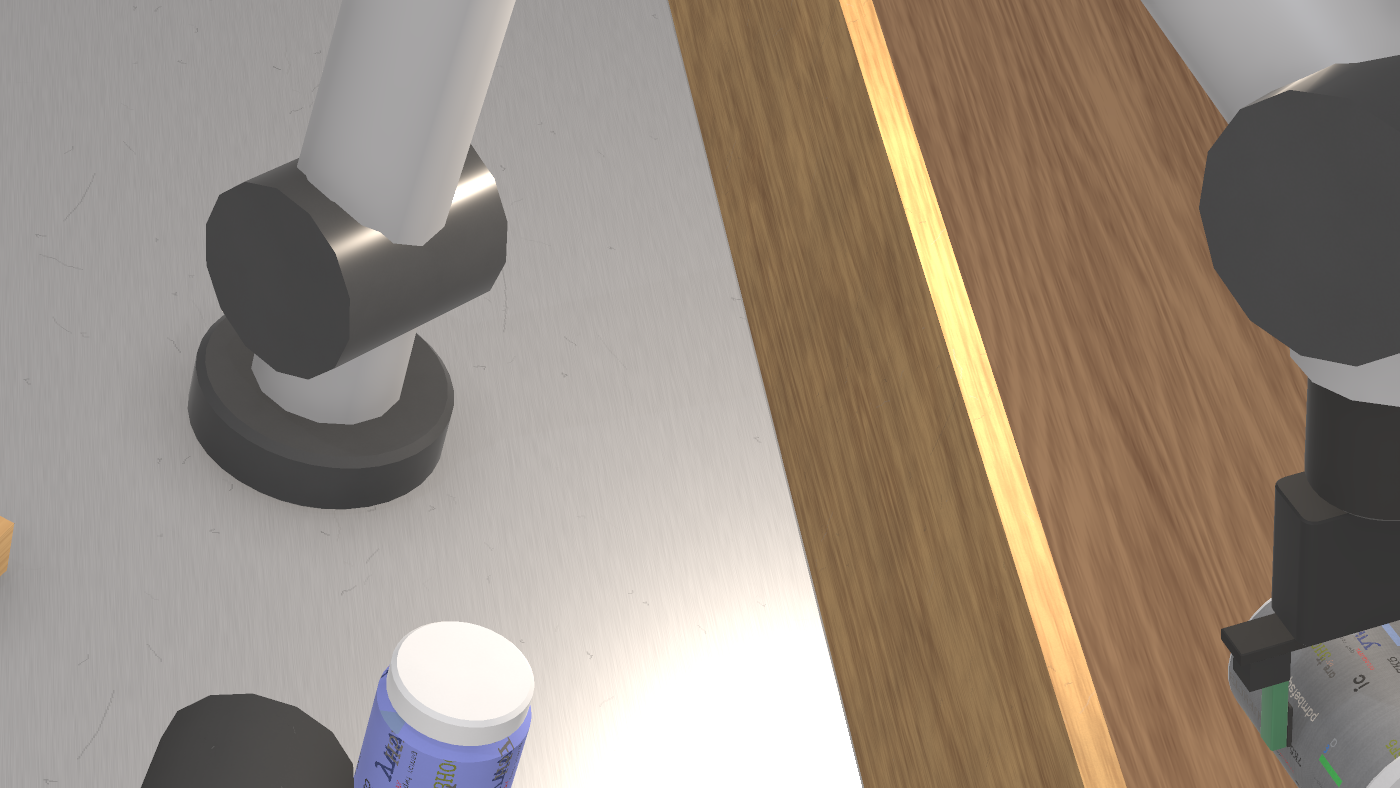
Q: Judging by depth only, is the surface at (x=758, y=43) nearer to the viewer than the jar at (x=448, y=711)?
A: no
Q: Length of the straight line joining the surface at (x=758, y=43) and the jar at (x=448, y=711) (m)? Answer in a sentence.
A: I get 0.75 m.
Q: Please verify whether the lens is less than 0.8 m from the surface at (x=409, y=730).
A: no
Q: Judging from the image, how far is the surface at (x=364, y=383) from the surface at (x=794, y=232) (m)? Tell me briefly.
A: roughly 0.38 m
Q: Quick one: the surface at (x=364, y=383) or the surface at (x=794, y=232), which is farther out from the camera? Answer in a sentence.
A: I think the surface at (x=794, y=232).
Q: Are the camera and the surface at (x=252, y=139) less than 4.3 m apart?
A: yes
Q: Guess how far the surface at (x=244, y=253) is from the lens. (in m) Answer in a sentence.
A: That's 1.60 m.
